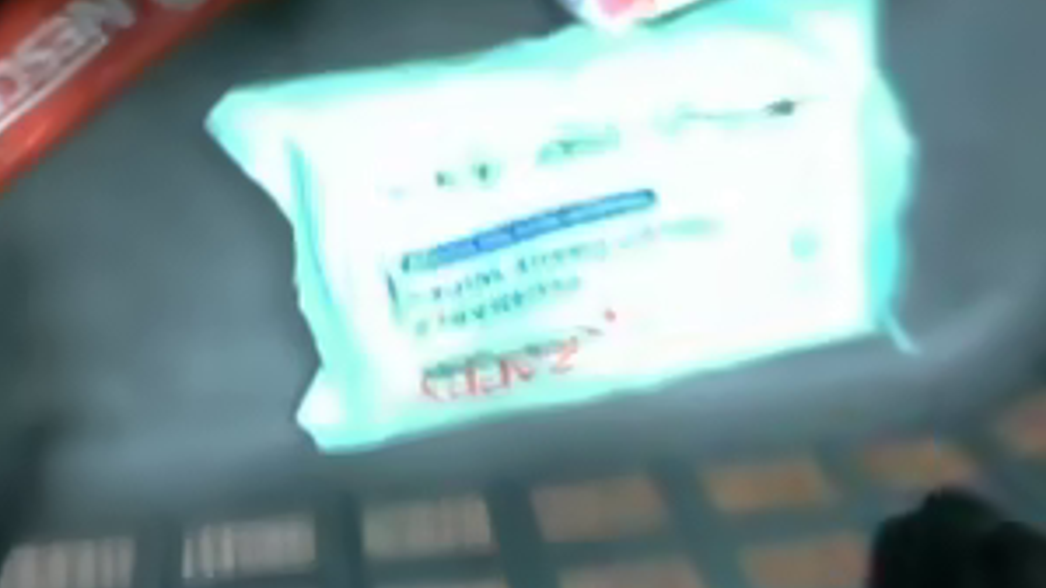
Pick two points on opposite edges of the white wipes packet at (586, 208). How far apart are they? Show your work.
Physical size: about 11.8 cm
Endpoints: (295, 275), (912, 134)
Size in pixels = sqrt((912 - 295)^2 + (275 - 134)^2) = 633 px
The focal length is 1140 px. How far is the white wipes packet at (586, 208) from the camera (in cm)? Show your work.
Distance = focal length * physical size / size in pixels = 1140 * 11.8 / 633 = 21.3 cm
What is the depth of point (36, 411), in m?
0.236
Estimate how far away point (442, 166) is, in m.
0.200
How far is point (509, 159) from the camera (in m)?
0.201
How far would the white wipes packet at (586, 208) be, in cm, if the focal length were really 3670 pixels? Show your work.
Distance = focal length * physical size / size in pixels = 3670 * 11.8 / 633 = 68.4 cm
